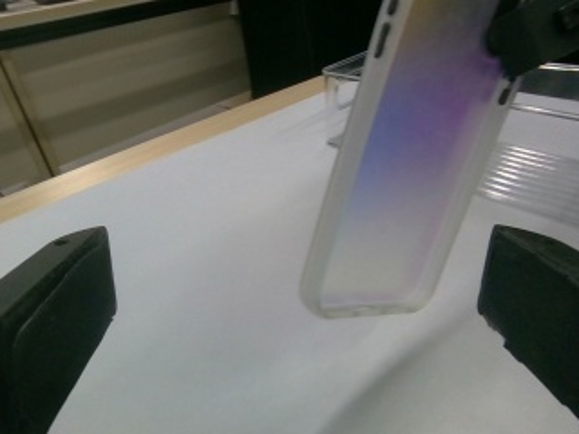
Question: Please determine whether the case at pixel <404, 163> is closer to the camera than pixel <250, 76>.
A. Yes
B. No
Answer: A

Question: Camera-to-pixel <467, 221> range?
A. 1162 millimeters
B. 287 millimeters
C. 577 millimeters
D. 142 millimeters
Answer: B

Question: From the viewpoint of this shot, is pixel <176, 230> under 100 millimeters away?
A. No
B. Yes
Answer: A

